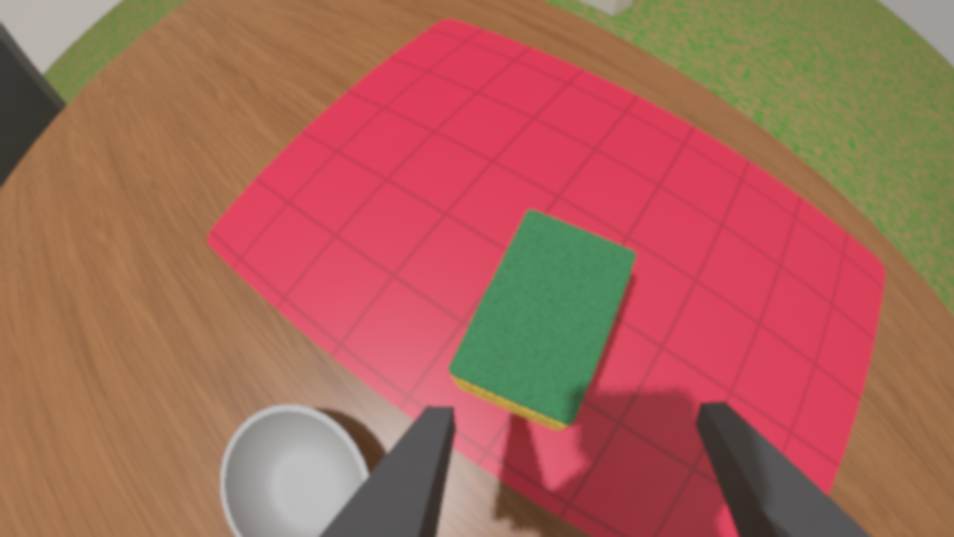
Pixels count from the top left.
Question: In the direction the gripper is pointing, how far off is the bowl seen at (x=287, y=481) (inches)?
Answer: Around 1.5 in forward.

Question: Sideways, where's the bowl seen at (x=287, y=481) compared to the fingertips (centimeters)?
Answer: Close to 14.1 cm to the left.

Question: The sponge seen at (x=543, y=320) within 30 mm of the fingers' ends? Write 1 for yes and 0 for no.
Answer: 0

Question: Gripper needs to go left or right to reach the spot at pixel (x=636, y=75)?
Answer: From what I can see, right.

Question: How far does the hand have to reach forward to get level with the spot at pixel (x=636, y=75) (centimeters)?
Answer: Roughly 26.2 cm ahead of the tips.

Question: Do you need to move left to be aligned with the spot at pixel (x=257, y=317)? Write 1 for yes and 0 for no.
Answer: 1

